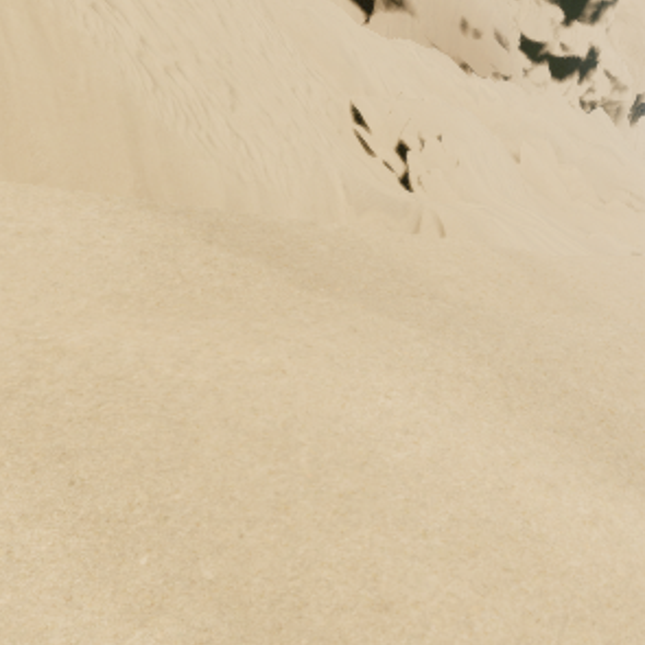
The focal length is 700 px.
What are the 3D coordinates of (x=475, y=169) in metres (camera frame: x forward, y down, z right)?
(16.46, -3.74, 3.78)

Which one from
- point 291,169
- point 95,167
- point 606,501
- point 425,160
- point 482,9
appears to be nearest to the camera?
point 606,501

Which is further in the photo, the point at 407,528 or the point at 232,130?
the point at 232,130

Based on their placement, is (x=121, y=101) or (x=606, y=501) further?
(x=121, y=101)

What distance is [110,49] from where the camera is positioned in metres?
9.64

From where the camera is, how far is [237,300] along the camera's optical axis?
1835 mm

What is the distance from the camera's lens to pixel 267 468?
1352mm

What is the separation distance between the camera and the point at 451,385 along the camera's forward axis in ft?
5.19

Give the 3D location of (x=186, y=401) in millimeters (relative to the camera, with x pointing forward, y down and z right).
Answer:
(1449, 151, -254)

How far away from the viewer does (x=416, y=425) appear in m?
1.46

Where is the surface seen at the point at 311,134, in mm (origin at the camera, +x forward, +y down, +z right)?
(13418, -3631, -131)

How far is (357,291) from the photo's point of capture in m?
1.91

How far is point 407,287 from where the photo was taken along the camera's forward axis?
1.99 m

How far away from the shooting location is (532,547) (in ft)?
4.31

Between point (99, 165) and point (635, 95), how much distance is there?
71.5 meters

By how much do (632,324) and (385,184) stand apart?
1316 cm

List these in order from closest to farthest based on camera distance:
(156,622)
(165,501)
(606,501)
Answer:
1. (156,622)
2. (165,501)
3. (606,501)

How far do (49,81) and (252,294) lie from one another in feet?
27.2

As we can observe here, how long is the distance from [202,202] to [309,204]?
8.31 ft

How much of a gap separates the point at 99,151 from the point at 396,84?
1307cm

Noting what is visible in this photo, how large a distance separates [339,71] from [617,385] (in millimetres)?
18344

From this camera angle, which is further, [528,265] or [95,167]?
[95,167]

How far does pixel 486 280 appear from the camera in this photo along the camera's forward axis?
2.13 metres
